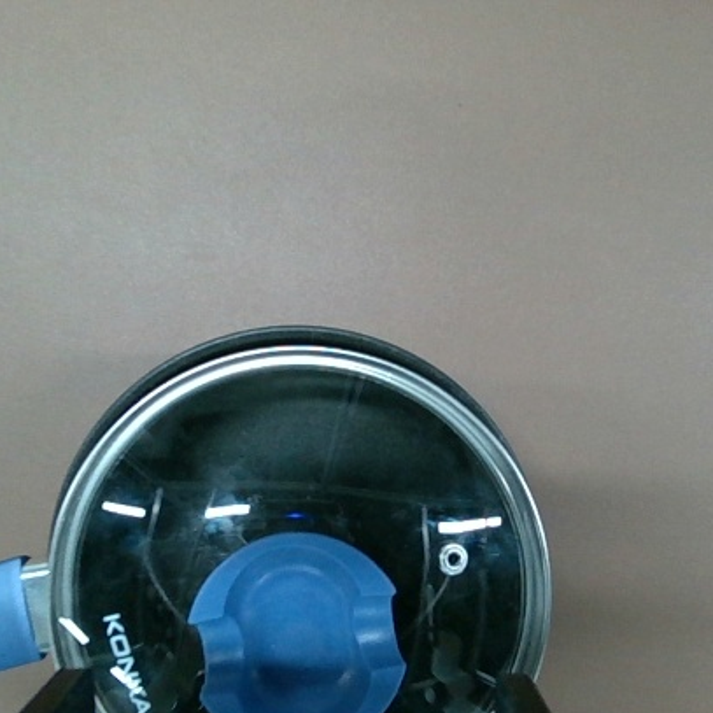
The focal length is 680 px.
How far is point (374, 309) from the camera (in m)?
0.31
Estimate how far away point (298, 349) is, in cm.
22.3
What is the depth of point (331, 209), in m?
0.30
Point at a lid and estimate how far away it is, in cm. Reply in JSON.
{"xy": [302, 564], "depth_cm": 19.3}
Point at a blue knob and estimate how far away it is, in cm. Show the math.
Pixel: (293, 617)
Edges: (206, 657), (393, 628)
Size in the image = sqrt((393 - 206)**2 + (657 - 628)**2) = 189 px
True size ~ 5.3 cm
Distance = focal length * true size / size in the image = 680 * 5.3 / 189 = 19.1 cm
